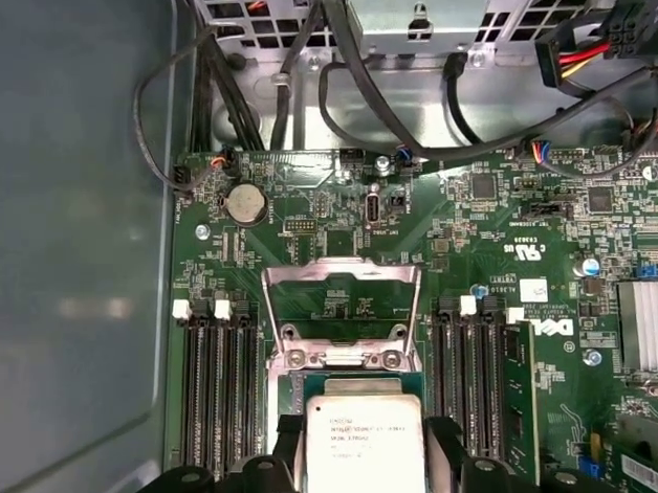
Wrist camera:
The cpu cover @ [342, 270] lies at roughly 157 millimetres from the camera.
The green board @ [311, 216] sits 217 millimetres from the camera.
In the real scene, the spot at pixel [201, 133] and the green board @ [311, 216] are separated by 86 millimetres, point to point.
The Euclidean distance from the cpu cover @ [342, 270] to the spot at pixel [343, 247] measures 57 millimetres.
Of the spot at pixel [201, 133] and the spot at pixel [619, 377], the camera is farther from the spot at pixel [201, 133].
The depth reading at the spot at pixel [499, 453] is 193 millimetres.
